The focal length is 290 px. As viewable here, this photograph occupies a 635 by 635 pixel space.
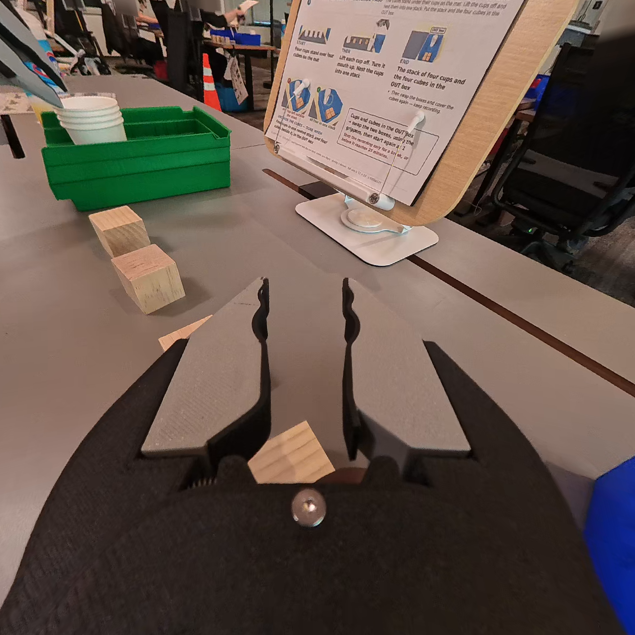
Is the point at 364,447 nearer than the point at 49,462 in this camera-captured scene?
Yes

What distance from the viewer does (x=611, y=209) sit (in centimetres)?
134.6

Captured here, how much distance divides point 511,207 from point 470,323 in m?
1.59

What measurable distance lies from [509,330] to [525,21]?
295 millimetres

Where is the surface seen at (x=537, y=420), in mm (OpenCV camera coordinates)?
(205, 95, 285)

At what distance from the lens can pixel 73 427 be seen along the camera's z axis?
0.24 meters

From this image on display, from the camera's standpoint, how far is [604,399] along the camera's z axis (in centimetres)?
30.7

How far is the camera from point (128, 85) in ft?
3.87

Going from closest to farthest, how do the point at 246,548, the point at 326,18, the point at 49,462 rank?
the point at 246,548
the point at 49,462
the point at 326,18

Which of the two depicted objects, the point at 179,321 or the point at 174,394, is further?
the point at 179,321

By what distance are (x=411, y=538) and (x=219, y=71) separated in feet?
17.52

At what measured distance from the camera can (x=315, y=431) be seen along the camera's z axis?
25.5 cm

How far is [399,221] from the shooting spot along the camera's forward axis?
33.7cm

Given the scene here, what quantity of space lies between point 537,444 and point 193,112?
812 millimetres

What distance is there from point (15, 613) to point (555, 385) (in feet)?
1.31

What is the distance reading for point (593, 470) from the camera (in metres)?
0.26

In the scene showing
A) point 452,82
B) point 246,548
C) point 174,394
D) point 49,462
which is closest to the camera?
point 246,548

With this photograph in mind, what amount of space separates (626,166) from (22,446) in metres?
1.85

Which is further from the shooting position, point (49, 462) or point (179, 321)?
point (179, 321)

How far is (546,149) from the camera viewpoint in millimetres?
1369

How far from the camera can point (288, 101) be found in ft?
1.35

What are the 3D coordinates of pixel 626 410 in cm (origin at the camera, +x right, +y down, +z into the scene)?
(30.3, 9.0, 30.2)

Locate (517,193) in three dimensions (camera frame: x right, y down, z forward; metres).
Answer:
(1.037, -0.655, 1.534)
